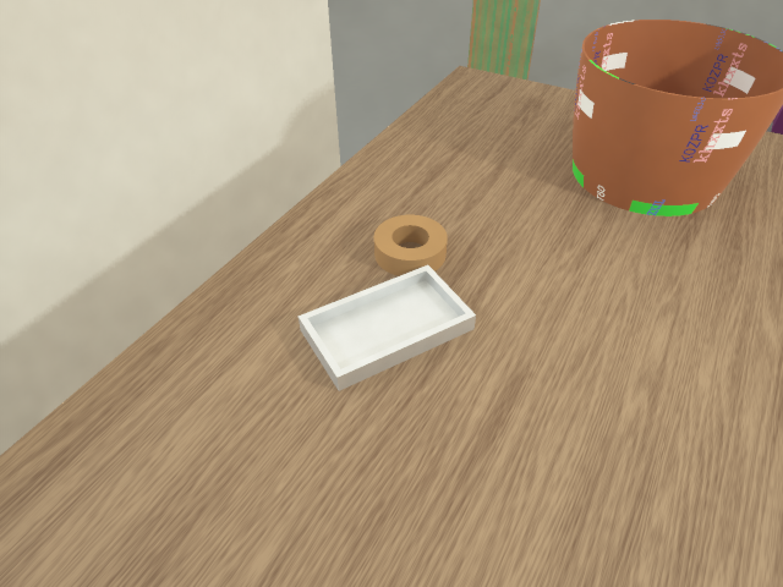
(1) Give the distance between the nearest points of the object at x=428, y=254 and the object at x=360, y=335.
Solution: About 0.4 cm.
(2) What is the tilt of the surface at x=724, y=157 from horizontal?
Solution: About 82°.
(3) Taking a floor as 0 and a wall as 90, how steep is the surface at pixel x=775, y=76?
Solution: About 86°.
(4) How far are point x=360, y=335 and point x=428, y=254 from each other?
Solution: About 9.5 cm.
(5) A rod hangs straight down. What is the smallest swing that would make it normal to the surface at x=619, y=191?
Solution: About 79°.
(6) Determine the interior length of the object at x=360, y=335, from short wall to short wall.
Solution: About 10.5 cm.
